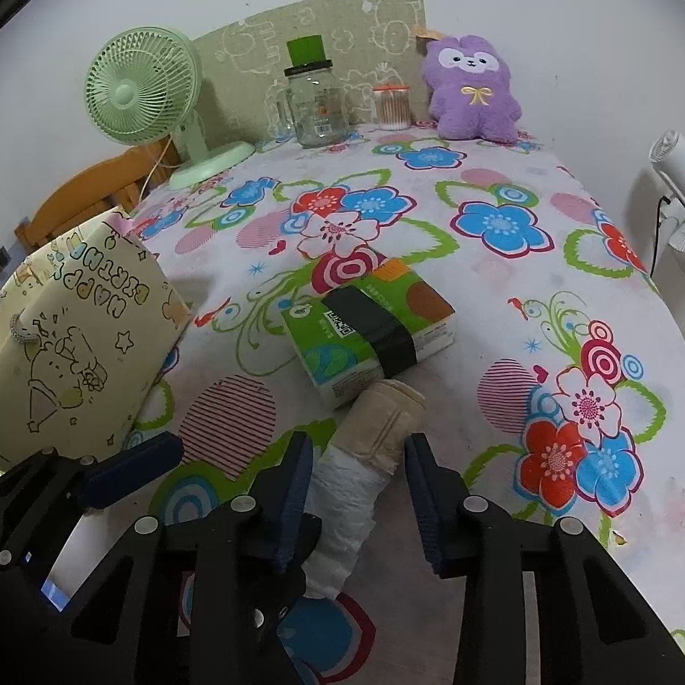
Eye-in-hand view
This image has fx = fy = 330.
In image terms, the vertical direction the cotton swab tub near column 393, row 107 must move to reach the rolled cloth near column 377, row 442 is down.
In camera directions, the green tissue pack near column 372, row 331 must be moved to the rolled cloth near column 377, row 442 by 0.00 metres right, 0.04 metres down and 0.02 metres back.
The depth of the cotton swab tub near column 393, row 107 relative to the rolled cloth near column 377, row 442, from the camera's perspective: farther.
